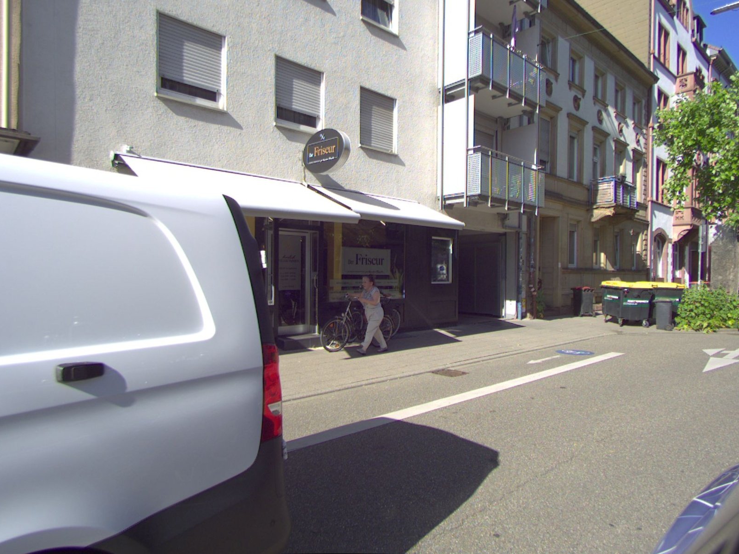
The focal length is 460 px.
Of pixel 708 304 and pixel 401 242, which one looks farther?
pixel 708 304

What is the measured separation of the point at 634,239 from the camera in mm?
22231

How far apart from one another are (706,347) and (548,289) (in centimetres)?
709

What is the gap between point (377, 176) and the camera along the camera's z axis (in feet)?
35.0

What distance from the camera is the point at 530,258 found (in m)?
15.6

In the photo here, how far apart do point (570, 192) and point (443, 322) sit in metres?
8.77

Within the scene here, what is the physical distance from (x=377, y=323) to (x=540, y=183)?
7.26 meters

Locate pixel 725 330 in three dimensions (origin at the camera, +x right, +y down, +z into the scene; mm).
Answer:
(10444, 1510, 14120)

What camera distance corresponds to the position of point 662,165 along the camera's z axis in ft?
83.5

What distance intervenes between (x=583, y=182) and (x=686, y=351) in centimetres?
991

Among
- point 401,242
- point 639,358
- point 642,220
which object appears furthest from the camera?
point 642,220

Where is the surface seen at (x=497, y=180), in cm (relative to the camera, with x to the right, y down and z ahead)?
(322, -232, 1166)

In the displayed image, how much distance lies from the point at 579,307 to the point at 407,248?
9.05m

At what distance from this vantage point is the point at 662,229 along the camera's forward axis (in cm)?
2497

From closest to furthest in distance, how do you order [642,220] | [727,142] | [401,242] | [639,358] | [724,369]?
[724,369] < [639,358] < [401,242] < [727,142] < [642,220]

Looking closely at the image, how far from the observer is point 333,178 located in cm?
980

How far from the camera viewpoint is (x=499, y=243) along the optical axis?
15446 mm

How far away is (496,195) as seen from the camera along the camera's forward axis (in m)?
11.9

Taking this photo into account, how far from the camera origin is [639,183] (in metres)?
23.3

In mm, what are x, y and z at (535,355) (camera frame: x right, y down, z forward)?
(3279, 1483, 9254)

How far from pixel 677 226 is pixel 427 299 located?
21952 mm

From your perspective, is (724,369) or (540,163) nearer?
(724,369)

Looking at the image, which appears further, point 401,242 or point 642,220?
point 642,220
